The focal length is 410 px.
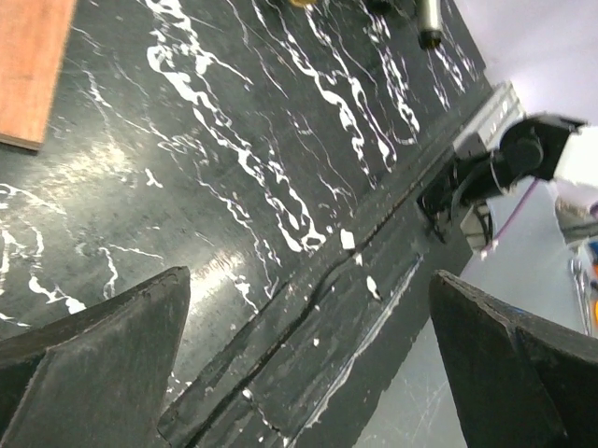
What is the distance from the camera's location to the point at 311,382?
13.79 inches

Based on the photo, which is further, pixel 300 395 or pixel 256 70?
pixel 256 70

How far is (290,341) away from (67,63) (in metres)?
0.267

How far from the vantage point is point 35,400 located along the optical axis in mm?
68

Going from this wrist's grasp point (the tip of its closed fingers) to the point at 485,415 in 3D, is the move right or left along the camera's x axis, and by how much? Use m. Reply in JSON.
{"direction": "right", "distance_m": 0.043}

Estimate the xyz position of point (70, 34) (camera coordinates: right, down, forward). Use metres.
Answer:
(-0.158, -0.131, 0.284)

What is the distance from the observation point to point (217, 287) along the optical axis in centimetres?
31.3

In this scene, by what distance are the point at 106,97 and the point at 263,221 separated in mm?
150

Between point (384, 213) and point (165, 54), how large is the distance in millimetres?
270

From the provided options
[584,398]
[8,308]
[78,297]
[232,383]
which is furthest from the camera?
[232,383]

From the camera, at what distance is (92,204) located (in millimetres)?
272

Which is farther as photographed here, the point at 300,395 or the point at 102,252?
the point at 300,395

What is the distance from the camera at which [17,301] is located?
238 mm

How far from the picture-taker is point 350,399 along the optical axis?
0.368 metres

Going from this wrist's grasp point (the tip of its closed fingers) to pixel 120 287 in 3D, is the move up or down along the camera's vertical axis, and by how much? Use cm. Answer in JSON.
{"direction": "down", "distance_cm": 2.3}

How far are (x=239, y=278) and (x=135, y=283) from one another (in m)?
0.080

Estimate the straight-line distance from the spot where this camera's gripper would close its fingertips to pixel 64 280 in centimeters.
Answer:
18.3

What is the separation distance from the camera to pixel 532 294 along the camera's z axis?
616 millimetres

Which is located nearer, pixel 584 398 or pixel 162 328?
pixel 584 398

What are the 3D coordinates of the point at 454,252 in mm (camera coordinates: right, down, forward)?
(200, 37, 510)

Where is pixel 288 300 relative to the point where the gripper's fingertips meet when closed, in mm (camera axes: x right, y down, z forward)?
(-12, 47, 205)

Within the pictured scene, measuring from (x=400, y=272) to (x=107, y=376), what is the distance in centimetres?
38.9

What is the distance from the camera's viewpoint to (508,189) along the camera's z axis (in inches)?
18.95

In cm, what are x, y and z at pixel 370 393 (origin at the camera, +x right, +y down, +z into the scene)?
(6.9, 16.3, 38.3)

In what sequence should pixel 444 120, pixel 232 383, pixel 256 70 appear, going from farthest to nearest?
pixel 444 120
pixel 256 70
pixel 232 383

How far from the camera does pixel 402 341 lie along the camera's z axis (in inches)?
16.62

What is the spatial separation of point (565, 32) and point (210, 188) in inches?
24.77
